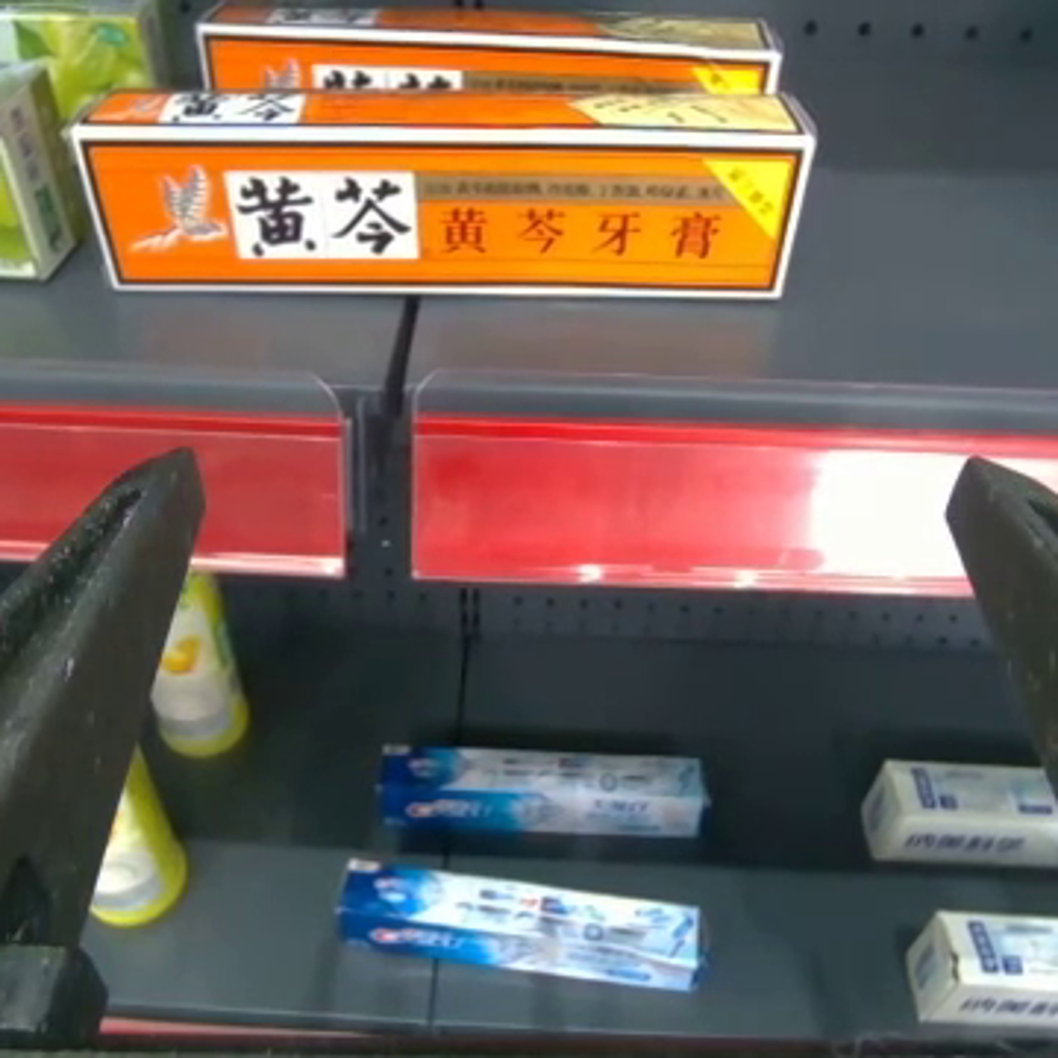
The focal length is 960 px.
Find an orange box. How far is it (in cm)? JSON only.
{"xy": [398, 192], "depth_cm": 25.3}
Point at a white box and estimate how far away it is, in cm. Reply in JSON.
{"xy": [953, 812], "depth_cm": 58.0}
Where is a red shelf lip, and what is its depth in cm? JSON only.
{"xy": [680, 504], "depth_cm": 24.2}
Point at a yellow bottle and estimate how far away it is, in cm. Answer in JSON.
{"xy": [142, 865], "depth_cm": 53.7}
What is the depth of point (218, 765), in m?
0.654
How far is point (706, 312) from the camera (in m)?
0.267
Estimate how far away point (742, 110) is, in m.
0.254
